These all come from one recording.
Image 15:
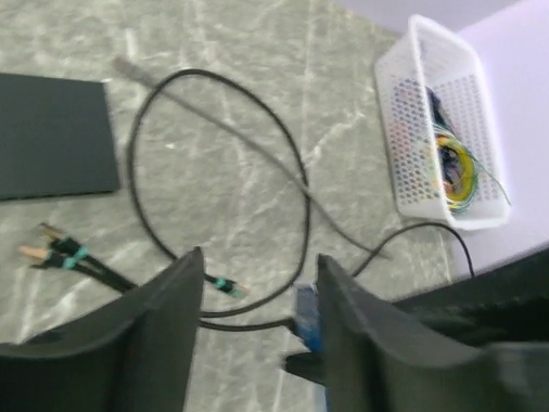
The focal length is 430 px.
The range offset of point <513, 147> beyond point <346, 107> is 11.2 cm.
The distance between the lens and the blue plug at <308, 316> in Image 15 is 16.1 cm.
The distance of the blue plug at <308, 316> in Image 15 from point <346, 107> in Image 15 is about 56.3 cm.
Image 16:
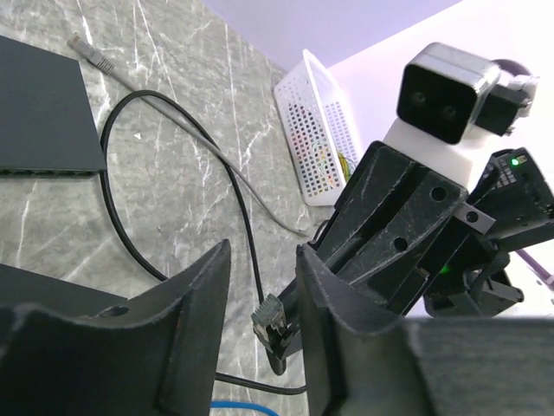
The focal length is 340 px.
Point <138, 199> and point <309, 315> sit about 29.0 cm from each other.
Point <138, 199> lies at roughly 33.8 cm from the camera.
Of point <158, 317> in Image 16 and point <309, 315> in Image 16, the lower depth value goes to point <158, 317> in Image 16.
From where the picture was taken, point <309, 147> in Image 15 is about 60.1 cm away.
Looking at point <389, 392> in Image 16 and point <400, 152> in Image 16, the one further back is point <400, 152> in Image 16.
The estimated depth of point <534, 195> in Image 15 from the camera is 76.5 cm.
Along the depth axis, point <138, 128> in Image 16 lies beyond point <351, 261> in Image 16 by 19.7 cm.
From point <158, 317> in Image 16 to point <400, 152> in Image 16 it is 16.5 cm.
